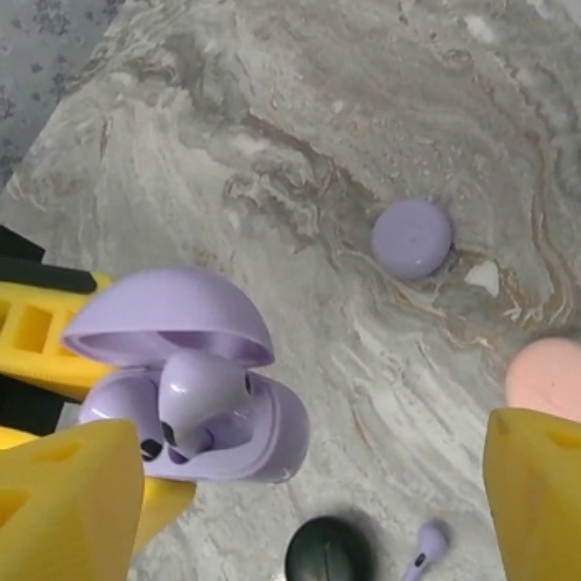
distance left right from fingers to the loose lilac earbud seen at (428, 550)? Reply in plain English.
Probably 6.0 cm to the right.
distance left right from fingers to the lilac disc seen at (413, 239)? Reply in plain English.
Probably 6.2 cm to the right.
distance left right from fingers to the pink disc seen at (558, 382)? Reply in plain English.
Probably 11.9 cm to the right.
distance left right from fingers to the black disc seen at (328, 565)? Reply in plain English.
Probably 1.0 cm to the right.
Robot self-check: advance 18 cm in gripper direction; still short of the black disc seen at (328, 565)? Write 1 for yes and 0 for no.
0
in gripper frame, up/down to the loose lilac earbud seen at (428, 550)? Reply in plain English.
Offset is 22.4 cm down.
